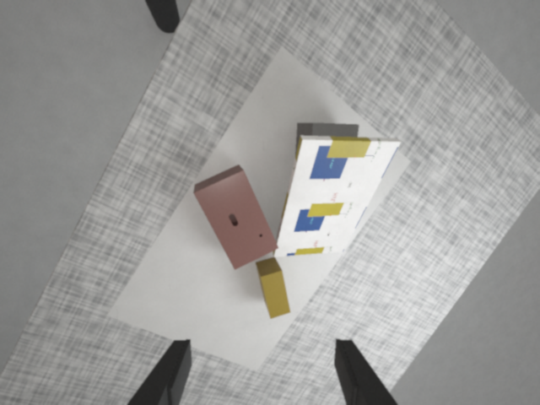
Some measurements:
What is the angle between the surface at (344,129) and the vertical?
90°.
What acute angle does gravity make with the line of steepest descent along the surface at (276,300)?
90°.
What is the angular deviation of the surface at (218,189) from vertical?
90°.
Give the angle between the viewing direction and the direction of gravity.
20°.
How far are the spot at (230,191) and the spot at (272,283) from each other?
6.3in.
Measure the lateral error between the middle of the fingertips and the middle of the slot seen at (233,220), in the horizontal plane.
1.0in.
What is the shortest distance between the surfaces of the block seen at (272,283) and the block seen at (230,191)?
1.3in.
